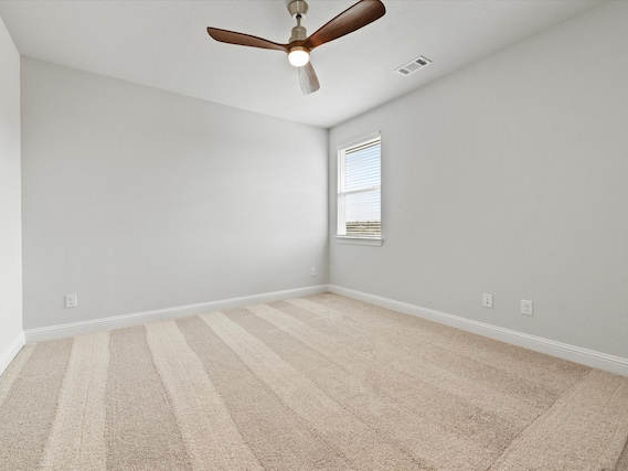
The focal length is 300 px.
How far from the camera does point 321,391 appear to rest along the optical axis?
1.79 meters

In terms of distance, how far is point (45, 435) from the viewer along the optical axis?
4.46 feet

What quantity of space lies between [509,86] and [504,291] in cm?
172

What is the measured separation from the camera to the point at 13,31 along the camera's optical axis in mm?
2141

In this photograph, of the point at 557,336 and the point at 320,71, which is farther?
the point at 320,71

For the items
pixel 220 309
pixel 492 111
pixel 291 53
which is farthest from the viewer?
pixel 220 309

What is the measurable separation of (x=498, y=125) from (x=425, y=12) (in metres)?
1.14

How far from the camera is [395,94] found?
3.36 meters

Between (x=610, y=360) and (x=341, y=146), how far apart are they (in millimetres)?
3422

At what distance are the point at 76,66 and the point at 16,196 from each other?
1.30 m

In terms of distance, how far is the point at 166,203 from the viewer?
3143 millimetres

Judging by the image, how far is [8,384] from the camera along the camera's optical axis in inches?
70.6

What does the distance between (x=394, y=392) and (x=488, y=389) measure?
0.57 meters

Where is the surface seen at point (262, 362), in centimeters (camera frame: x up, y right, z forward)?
(-93, -39, 216)

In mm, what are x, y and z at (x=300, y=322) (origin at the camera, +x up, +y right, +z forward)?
(-900, -145, 3049)

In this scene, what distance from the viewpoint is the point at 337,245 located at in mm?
4387

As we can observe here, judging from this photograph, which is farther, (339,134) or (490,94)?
(339,134)

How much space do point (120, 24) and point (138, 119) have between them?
999 mm

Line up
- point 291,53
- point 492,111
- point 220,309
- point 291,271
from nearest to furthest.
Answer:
1. point 291,53
2. point 492,111
3. point 220,309
4. point 291,271

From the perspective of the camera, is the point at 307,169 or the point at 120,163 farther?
the point at 307,169

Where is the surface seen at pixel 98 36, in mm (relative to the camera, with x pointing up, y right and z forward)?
(1553, -1688, 2242)

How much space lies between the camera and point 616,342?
2.06 m

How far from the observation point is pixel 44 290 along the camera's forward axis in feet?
8.29
